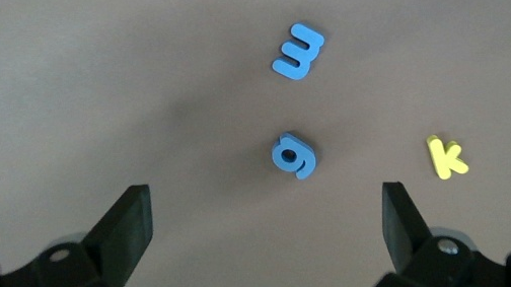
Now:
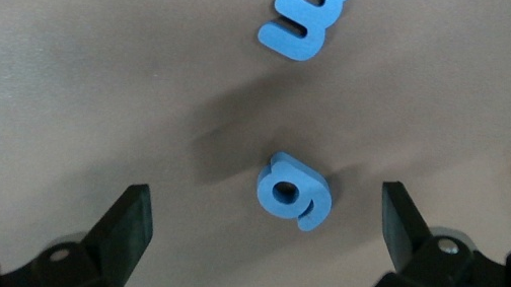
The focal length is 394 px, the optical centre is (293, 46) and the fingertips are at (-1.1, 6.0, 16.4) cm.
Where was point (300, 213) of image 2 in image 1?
[297, 168]
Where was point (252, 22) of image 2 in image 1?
[268, 58]
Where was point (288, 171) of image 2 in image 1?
[290, 143]
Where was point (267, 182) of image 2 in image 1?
[277, 149]
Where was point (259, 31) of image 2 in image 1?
[272, 63]
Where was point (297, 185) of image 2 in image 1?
[295, 151]
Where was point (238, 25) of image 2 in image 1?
[260, 60]
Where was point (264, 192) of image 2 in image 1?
[276, 155]
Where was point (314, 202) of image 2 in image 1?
[306, 161]
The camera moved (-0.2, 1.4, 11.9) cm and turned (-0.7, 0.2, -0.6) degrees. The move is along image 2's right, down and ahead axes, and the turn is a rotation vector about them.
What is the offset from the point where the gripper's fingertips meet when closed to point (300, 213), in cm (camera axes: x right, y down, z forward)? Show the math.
In image 1: (297, 168)
Lens distortion: small
Without the rotation = (297, 168) rotated by (0.7, -0.2, 0.6) degrees = (294, 163)
Parallax in y = 163 − 213 = -50 px
Pixels from centre = 163 − 46 = 117 px
Depth = (focal length × move down − pixels from centre × move ahead) ÷ parallax = (394 × 1.4 − 117 × 11.9) ÷ (-50) = (551.6 − 1392.3) ÷ (-50) = -840.7 ÷ (-50) = 16.8 cm
Right of the camera = (x − centre x) × depth ÷ focal length = (300 − 293) × 16.8 ÷ 394 = 0.3 cm
Down from the camera = (y − centre y) × depth ÷ focal length = (213 − 46) × 16.8 ÷ 394 = 7.1 cm
From the fingertips = (right, down, depth) − fingertips = (0.3, 7.1, 16.8) − (-1.1, 6.0, 16.4) = (1.4, 1.1, 0.4) cm
Between the fingers? maybe
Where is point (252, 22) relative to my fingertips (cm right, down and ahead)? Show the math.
In image 1: (268, 58)
Lens distortion: small
Without the rotation = (268, 58) rotated by (0.7, -0.2, 0.6) degrees = (267, 53)
Parallax in y = 53 − 22 = 31 px
Pixels from centre = 53 − 46 = 7 px
Depth = (focal length × move down − pixels from centre × move ahead) ÷ parallax = (394 × 1.4 − 7 × 11.9) ÷ 31 = (551.6 − 83.3) ÷ 31 = 468.3 ÷ 31 = 15.1 cm
Right of the camera = (x − centre x) × depth ÷ focal length = (252 − 293) × 15.1 ÷ 394 = -1.6 cm
Down from the camera = (y − centre y) × depth ÷ focal length = (22 − 46) × 15.1 ÷ 394 = -0.9 cm
From the fingertips = (right, down, depth) − fingertips = (-1.6, -0.9, 15.1) − (-1.1, 6.0, 16.4) = (-0.5, -6.9, -1.3) cm
Between the fingers? no
